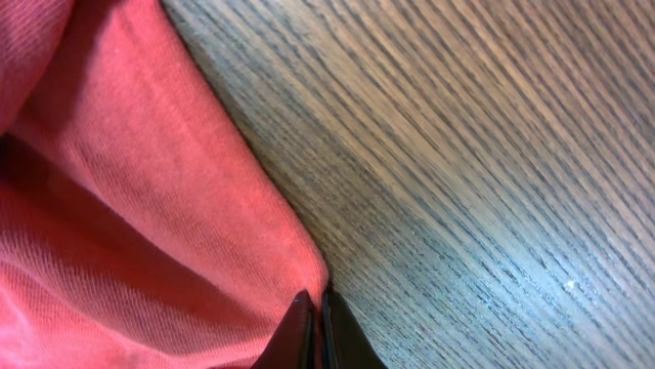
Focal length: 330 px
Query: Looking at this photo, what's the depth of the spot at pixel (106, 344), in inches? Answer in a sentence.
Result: The estimated depth of the spot at pixel (106, 344) from the camera is 4 inches.
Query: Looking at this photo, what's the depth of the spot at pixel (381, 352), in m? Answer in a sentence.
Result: The distance from the camera to the spot at pixel (381, 352) is 0.10 metres.
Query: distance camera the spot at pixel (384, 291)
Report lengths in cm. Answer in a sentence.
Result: The range from the camera to the spot at pixel (384, 291) is 9 centimetres.
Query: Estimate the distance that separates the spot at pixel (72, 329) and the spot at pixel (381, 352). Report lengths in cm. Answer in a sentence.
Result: The real-world distance between the spot at pixel (72, 329) and the spot at pixel (381, 352) is approximately 9 centimetres.
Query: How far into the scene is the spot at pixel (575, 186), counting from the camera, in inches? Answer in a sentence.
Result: The range from the camera to the spot at pixel (575, 186) is 3 inches.
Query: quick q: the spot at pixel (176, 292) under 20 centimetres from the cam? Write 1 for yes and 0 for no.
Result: 1
